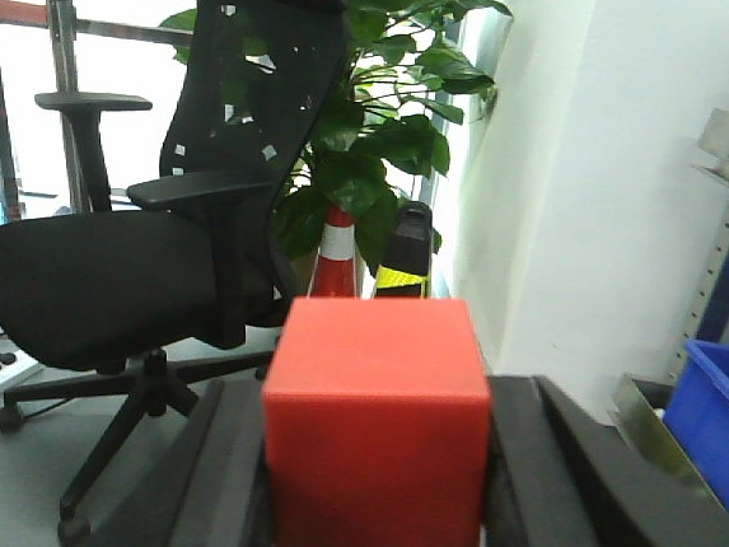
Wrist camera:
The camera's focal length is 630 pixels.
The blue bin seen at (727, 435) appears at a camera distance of 1002 mm.
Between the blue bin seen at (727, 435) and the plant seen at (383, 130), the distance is 946 mm.
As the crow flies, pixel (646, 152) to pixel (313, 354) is 1234 mm.
